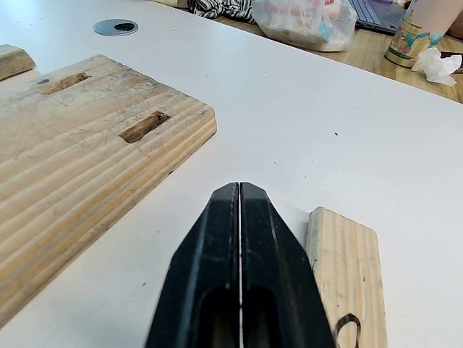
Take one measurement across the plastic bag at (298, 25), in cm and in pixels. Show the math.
True span ≈ 17.0 cm
Endpoints: (259, 25), (354, 25)
Span in the image = 354 − 259 = 95 px
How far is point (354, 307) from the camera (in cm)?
10.6
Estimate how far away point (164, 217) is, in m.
0.143
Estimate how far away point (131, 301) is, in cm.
11.1
